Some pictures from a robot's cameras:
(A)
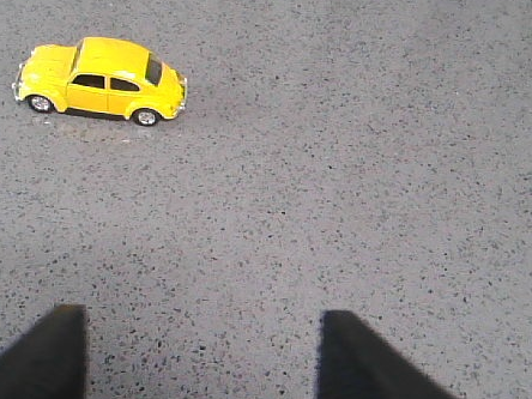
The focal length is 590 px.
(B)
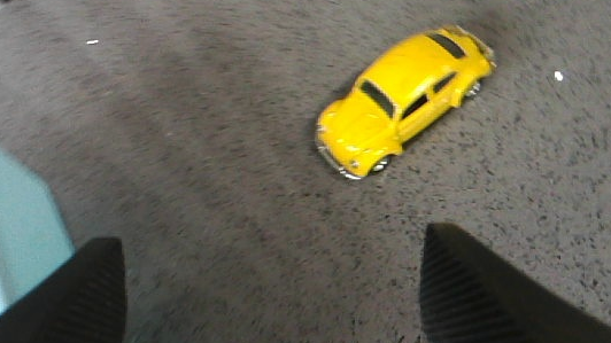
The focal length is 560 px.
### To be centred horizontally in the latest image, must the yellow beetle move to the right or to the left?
left

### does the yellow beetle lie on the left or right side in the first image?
left

